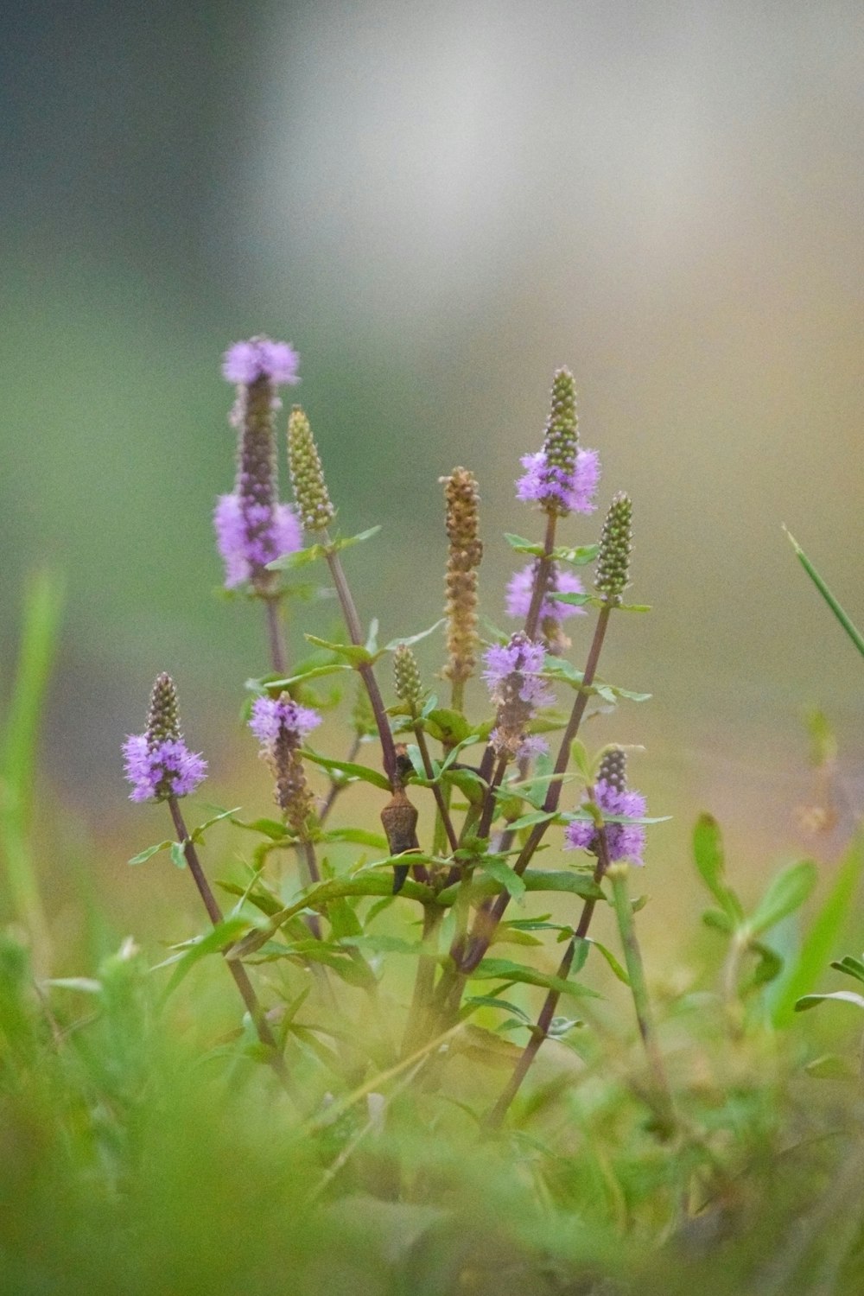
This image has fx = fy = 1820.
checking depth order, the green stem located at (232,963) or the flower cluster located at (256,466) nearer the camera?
The green stem is in front.
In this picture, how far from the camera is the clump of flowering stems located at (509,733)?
Estimated at 35.1 cm.
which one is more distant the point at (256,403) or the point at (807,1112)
The point at (256,403), by depth.
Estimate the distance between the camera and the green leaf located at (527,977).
That's 34.8 cm.
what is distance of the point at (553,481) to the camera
I'd say 37.5 cm.
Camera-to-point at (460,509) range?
Estimated at 37.5 cm.
